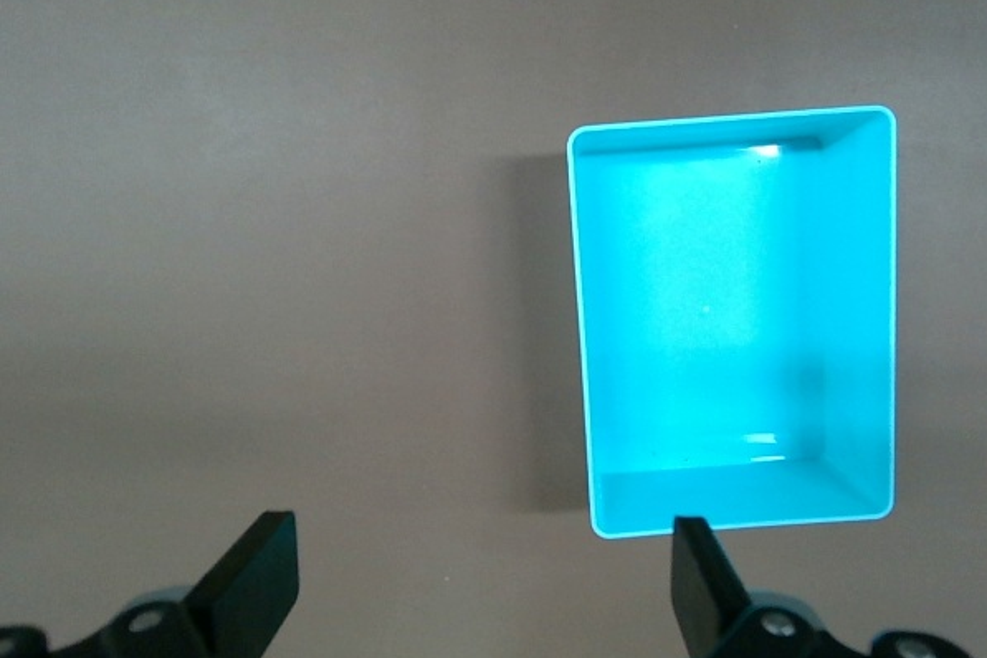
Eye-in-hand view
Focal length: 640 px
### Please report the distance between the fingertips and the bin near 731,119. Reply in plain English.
From the fingertips, the distance to the bin near 731,119 comes to 39.2cm.

